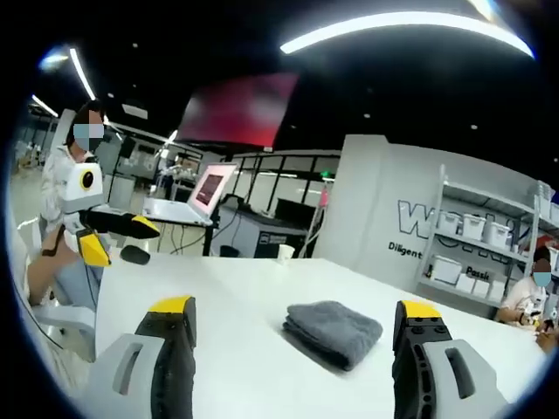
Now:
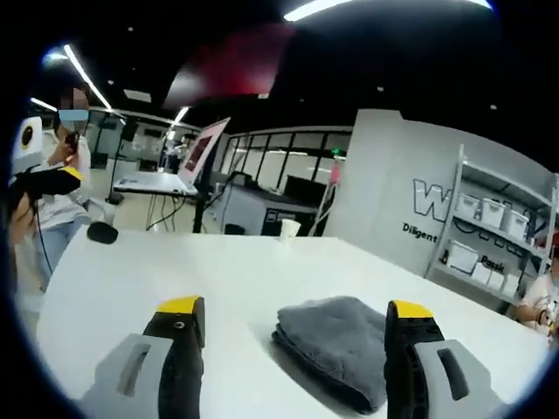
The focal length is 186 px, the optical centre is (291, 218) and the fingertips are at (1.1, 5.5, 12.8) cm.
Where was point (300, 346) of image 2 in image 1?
[303, 327]
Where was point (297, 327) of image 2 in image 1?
[300, 316]
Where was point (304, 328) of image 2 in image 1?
[305, 316]
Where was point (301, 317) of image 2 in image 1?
[303, 310]
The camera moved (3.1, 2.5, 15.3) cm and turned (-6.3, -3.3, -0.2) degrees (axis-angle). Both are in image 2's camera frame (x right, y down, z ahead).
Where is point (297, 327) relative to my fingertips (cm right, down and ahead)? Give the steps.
In image 1: (300, 316)
Lens distortion: significant, but it mostly cancels in the depth
Corrected for the turn = (300, 316) rotated by (6.3, 3.3, 0.2) degrees = (310, 292)
Shift in y = 292 − 327 = -35 px
Pixels from centre = 292 − 218 = 74 px
Depth = (focal length × move down − pixels from centre × move ahead) ÷ shift = (186 × 2.5 − 74 × 15.3) ÷ (-35) = (465 − 1132.2) ÷ (-35) = -667.2 ÷ (-35) = 19.1 cm
Right of the camera ≈ 0.7 cm
Down from the camera ≈ 13.0 cm
From the fingertips = (right, down, depth) − fingertips = (0.7, 13.0, 19.1) − (1.1, 5.5, 12.8) = (-0.4, 7.5, 6.3) cm
Would closing now pinch that exact spot? no
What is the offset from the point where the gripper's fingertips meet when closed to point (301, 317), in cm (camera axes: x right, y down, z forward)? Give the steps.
In image 1: (303, 310)
Lens distortion: too large to triangulate
Depth by eye ≈ 21.5 cm
Right of the camera ≈ 1.4 cm
Down from the camera ≈ 12.8 cm
From the fingertips = (right, down, depth) − fingertips = (1.4, 12.8, 21.5) − (1.1, 5.5, 12.8) = (0.3, 7.3, 8.7) cm
Would closing now pinch that exact spot? no
